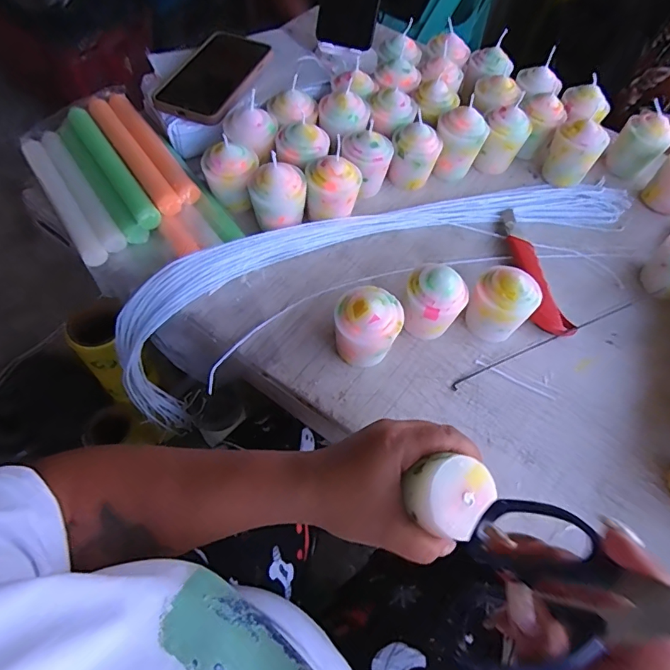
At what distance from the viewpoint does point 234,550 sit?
0.479 m

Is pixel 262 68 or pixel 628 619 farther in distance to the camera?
pixel 262 68

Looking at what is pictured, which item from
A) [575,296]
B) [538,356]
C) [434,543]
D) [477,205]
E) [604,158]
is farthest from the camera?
[604,158]

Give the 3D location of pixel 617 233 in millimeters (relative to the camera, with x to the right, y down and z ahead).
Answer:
(336, -121, 542)

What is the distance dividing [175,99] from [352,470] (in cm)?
48.0

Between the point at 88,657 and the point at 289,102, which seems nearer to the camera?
the point at 88,657

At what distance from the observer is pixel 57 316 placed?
1262 millimetres

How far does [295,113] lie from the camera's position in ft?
1.624

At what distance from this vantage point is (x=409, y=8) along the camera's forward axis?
1.243 meters

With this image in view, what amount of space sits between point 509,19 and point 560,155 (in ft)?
5.916

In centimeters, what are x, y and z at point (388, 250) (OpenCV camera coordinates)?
(5.8, -9.1, 49.6)

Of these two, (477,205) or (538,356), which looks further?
(477,205)

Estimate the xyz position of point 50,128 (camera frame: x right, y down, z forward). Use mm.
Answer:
(-328, -239, 527)

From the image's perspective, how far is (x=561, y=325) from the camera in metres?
0.449

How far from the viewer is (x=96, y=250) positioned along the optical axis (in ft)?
1.452

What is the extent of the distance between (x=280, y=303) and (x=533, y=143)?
1.261 ft

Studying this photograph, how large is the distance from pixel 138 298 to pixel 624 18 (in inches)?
75.67

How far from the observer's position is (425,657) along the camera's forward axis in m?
0.429

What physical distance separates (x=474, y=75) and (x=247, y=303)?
44.0 centimetres

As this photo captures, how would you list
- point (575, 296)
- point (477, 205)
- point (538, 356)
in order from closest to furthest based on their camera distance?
point (538, 356), point (575, 296), point (477, 205)

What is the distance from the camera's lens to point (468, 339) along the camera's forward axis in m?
0.444

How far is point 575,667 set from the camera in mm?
168

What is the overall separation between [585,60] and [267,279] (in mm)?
1841
